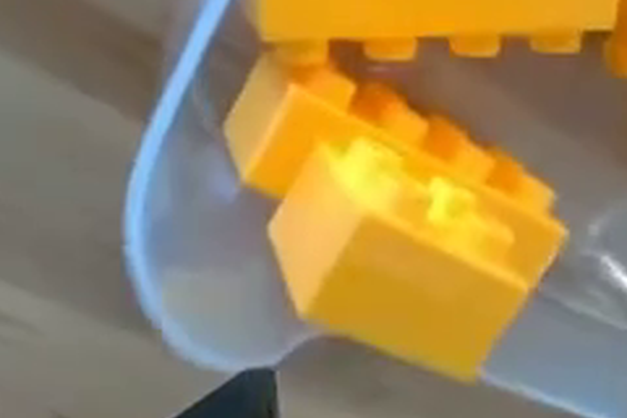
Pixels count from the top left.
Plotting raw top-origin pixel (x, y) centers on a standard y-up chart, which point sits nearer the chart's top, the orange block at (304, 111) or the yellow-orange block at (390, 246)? the yellow-orange block
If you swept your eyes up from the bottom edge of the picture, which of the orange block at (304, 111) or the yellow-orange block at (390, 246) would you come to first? the yellow-orange block
